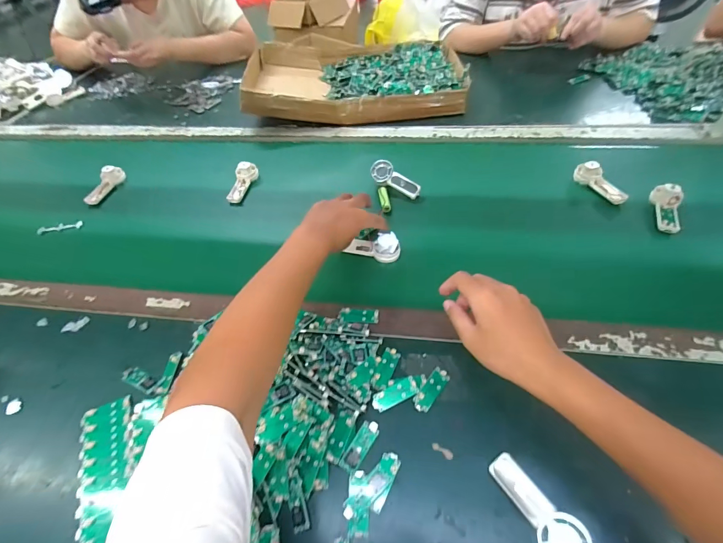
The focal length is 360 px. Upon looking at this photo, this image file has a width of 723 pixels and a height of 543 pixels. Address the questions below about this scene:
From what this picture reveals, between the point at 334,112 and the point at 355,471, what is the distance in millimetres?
661

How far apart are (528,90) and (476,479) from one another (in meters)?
0.86

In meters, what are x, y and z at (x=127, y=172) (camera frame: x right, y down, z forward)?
(-0.462, -0.194, 0.708)

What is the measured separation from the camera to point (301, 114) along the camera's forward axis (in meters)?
0.76

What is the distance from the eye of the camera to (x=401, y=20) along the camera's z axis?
169.0 centimetres

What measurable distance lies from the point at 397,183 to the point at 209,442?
0.49m

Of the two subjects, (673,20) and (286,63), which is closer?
(286,63)

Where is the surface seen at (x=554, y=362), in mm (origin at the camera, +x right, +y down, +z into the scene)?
(164, 77, 303)

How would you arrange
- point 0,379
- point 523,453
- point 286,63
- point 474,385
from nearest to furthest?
point 523,453, point 474,385, point 0,379, point 286,63

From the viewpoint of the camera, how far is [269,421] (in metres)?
0.37

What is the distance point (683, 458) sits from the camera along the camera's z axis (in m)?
0.25

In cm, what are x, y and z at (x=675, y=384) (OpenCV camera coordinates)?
(34.3, 12.4, 39.2)

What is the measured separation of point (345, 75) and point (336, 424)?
0.78 meters

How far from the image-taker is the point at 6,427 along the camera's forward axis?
0.41 m

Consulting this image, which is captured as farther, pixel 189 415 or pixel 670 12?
pixel 670 12

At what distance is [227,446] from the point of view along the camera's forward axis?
8.86 inches

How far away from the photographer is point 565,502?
1.063 feet

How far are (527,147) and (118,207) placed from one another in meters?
0.77

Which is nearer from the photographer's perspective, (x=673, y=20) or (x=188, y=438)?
(x=188, y=438)

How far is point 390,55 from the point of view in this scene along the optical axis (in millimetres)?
891

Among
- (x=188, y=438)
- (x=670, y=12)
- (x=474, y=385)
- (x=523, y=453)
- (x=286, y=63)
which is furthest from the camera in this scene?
(x=670, y=12)

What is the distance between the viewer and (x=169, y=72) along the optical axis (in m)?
1.11

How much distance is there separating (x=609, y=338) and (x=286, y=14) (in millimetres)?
2211
